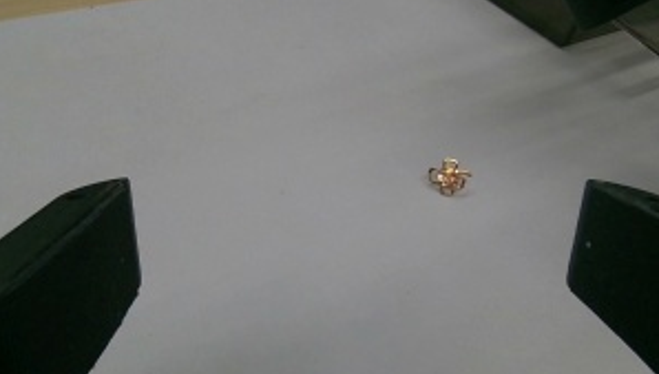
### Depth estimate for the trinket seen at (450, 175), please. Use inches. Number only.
9.8

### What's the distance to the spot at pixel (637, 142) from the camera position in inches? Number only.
11.5

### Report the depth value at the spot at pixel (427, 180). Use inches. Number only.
9.9

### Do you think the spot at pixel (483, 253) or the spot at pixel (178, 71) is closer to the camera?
spot at pixel (483, 253)

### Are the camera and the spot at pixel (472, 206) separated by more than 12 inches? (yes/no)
No

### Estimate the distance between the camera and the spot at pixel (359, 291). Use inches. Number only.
7.9

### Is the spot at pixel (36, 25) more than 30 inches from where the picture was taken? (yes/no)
No

